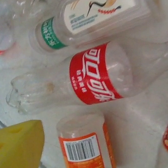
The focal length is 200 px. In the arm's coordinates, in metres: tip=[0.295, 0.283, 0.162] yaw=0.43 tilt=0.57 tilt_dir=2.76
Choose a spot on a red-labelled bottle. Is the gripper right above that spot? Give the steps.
Red-labelled bottle: pixel (98, 75)
Spot straight below the gripper: (161, 79)
Gap right in the picture ≈ -0.049 m
Gap up in the picture ≈ 0.010 m
Picture right, in the arm's axes = (cos(yaw), sin(yaw)) = (cos(0.43), sin(0.43)) = (0.909, 0.417)
Picture up, in the arm's axes = (-sin(yaw), cos(yaw)) = (-0.417, 0.909)
Move = gap right * picture right + gap up * picture up = -0.049 * (0.909, 0.417) + 0.010 * (-0.417, 0.909) = (-0.049, -0.011) m
Goal = tip + move = (0.295, 0.283) + (-0.049, -0.011) = (0.246, 0.272) m
Length of the move = sqrt((-0.049)^2 + (-0.011)^2) = 0.050 m
Lined up (within 0.02 m)? 0.050 >= 0.02, so no
